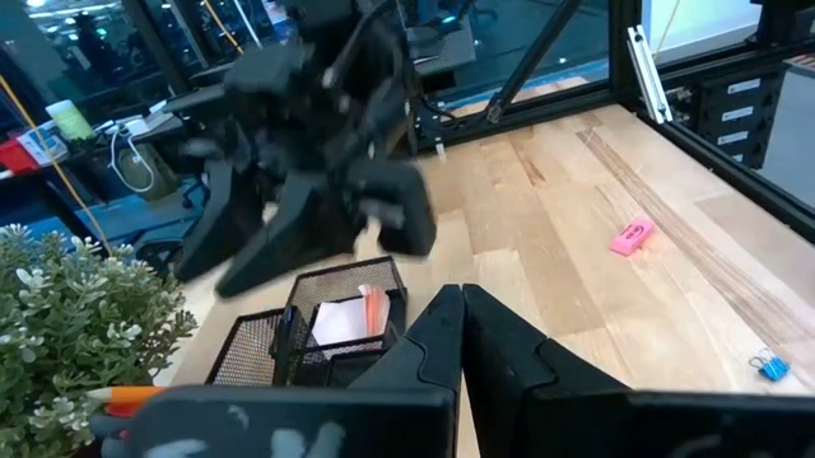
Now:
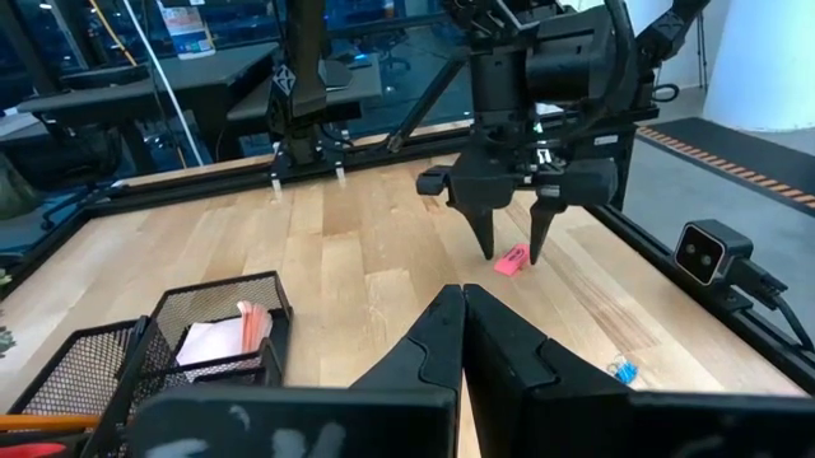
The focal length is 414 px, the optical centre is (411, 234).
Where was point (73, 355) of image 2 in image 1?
[240, 337]
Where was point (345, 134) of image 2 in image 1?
[442, 105]
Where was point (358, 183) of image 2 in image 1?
[459, 158]
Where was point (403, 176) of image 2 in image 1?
[504, 147]
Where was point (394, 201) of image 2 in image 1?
[496, 176]
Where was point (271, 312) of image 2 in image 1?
[388, 293]
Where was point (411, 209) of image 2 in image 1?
[516, 183]
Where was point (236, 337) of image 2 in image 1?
[360, 319]
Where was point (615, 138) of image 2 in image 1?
[757, 82]
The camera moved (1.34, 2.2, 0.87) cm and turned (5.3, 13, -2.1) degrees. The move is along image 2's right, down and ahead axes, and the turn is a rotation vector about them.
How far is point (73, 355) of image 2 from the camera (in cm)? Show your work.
Match in image 1: (240, 337)
Lens distortion: small
Without the rotation = (240, 337) rotated by (-5.3, -13, 2.1) degrees = (103, 387)
Parallax in y = 387 - 355 = 32 px
Pixels from centre = 387 - 234 = 153 px
Depth = (focal length * move down - pixels from centre * move ahead) / parallax = (414 * 2.2 - 153 * 0.87) / 32 = (910.8 - 133.11) / 32 = 777.69 / 32 = 24.3 cm
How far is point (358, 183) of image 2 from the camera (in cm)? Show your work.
Match in image 1: (459, 158)
Lens distortion: small
Without the rotation = (459, 158) rotated by (-5.3, -13, 2.1) degrees = (367, 197)
Parallax in y = 197 - 183 = 14 px
Pixels from centre = 197 - 234 = -37 px
Depth = (focal length * move down - pixels from centre * move ahead) / parallax = (414 * 2.2 - (-37) * 0.87) / 14 = (910.8 - (-32.19)) / 14 = 942.99 / 14 = 67.4 cm
